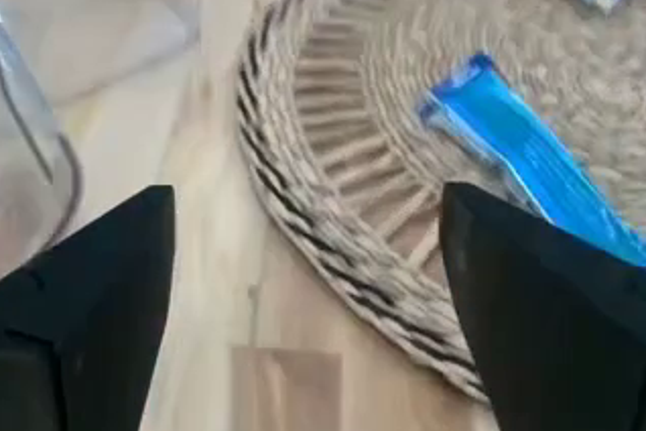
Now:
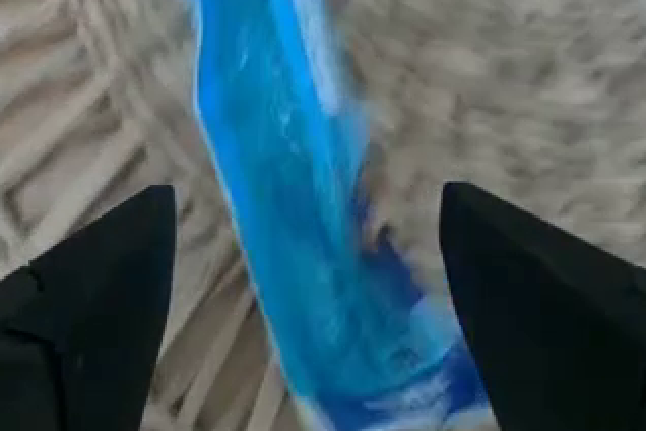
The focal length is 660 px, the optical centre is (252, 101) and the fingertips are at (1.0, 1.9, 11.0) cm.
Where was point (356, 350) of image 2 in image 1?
[624, 243]
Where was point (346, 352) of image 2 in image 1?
[621, 243]
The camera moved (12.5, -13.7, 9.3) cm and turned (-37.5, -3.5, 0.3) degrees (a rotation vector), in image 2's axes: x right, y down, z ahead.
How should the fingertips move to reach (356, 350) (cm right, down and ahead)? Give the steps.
In image 1: (624, 243)
Lens distortion: small
With the camera's turn undone = (624, 243) rotated by (37.5, 3.5, -0.3) degrees = (714, -218)
Parallax in y = -218 − 350 = -568 px
Pixels from centre = -218 − 101 = -319 px
Depth = (focal length × move down − pixels from centre × move ahead) ÷ parallax = (660 × (-13.7) − (-319) × 9.3) ÷ (-568) = (-9042 − (-2966.7)) ÷ (-568) = -6075.3 ÷ (-568) = 10.7 cm
Right of the camera = (x − centre x) × depth ÷ focal length = (356 − 252) × 10.7 ÷ 660 = 1.7 cm
Down from the camera = (y − centre y) × depth ÷ focal length = (350 − 101) × 10.7 ÷ 660 = 4.0 cm
Offset = (right, down, depth) − fingertips = (1.7, 4.0, 10.7) − (1.0, 1.9, 11.0) = (0.7, 2.1, -0.3) cm
Between the fingers? no
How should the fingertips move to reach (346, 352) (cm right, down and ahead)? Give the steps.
In image 1: (621, 243)
Lens distortion: small
With the camera's turn undone = (621, 243) rotated by (37.5, 3.5, -0.3) degrees = (711, -218)
Parallax in y = -218 − 352 = -570 px
Pixels from centre = -218 − 101 = -319 px
Depth = (focal length × move down − pixels from centre × move ahead) ÷ parallax = (660 × (-13.7) − (-319) × 9.3) ÷ (-570) = (-9042 − (-2966.7)) ÷ (-570) = -6075.3 ÷ (-570) = 10.7 cm
Right of the camera = (x − centre x) × depth ÷ focal length = (346 − 252) × 10.7 ÷ 660 = 1.5 cm
Down from the camera = (y − centre y) × depth ÷ focal length = (352 − 101) × 10.7 ÷ 660 = 4.1 cm
Offset = (right, down, depth) − fingertips = (1.5, 4.1, 10.7) − (1.0, 1.9, 11.0) = (0.5, 2.2, -0.3) cm
Between the fingers? no
